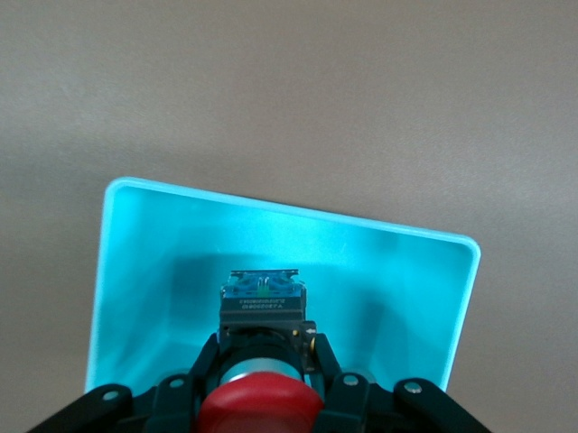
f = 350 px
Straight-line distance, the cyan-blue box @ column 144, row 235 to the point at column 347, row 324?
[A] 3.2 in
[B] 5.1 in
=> B
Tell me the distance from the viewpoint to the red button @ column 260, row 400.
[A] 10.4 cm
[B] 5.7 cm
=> A
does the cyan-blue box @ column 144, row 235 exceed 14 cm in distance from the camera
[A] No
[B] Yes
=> B
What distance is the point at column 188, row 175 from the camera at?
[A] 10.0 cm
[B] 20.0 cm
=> B
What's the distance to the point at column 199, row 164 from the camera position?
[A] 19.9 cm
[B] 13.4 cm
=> A
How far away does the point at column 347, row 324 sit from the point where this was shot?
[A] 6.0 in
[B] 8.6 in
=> B
